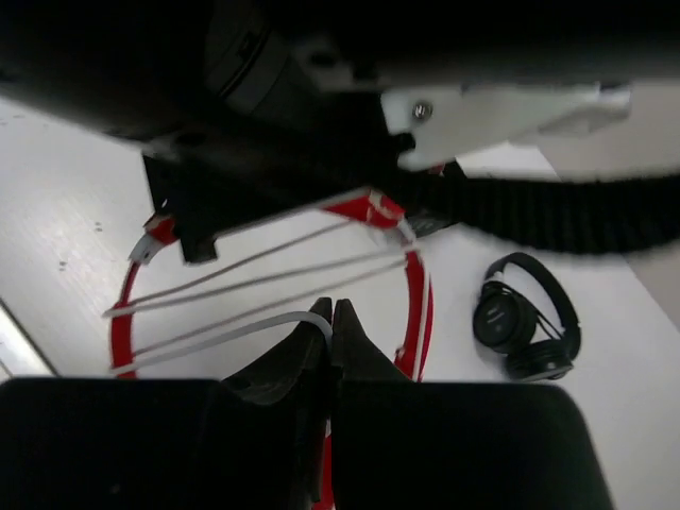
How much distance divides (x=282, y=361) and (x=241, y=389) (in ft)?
0.061

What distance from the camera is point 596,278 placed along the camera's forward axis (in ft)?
2.077

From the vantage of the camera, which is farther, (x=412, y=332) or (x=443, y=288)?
(x=443, y=288)

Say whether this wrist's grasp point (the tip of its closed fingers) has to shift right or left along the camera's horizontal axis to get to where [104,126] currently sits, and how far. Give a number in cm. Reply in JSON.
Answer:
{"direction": "left", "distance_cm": 3.3}

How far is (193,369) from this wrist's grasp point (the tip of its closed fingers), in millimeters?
244

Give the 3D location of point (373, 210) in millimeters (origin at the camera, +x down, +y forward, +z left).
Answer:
(-22, 228, -13)

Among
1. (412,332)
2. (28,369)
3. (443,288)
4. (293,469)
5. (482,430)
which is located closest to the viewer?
(482,430)

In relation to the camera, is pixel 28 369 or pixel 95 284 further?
pixel 95 284

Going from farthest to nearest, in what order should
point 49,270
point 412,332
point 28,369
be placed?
point 49,270 → point 28,369 → point 412,332

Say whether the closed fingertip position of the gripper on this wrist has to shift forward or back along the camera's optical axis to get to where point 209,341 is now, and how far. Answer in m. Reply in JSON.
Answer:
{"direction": "forward", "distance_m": 0.202}

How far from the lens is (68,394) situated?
0.033 metres

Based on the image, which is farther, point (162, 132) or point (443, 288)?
point (443, 288)

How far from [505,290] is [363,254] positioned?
0.551 ft

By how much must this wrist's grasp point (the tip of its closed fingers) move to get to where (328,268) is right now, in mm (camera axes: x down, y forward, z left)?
(-2, 285, 15)

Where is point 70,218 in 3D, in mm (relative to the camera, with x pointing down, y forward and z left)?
(-28, 342, 231)

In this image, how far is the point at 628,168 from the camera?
611 millimetres

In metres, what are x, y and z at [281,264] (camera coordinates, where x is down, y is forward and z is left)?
(0.012, 0.412, 0.067)

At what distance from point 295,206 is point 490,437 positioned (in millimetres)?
104

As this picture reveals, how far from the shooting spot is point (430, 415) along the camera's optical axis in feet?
0.104

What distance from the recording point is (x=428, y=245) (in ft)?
1.656

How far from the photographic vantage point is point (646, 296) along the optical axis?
67.7 cm

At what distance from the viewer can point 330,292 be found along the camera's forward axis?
42.5cm

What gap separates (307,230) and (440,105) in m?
0.334

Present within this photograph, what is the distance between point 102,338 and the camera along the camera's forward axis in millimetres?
324

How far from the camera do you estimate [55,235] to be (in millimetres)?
334

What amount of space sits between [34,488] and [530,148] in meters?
0.743

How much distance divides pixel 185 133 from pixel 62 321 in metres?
0.317
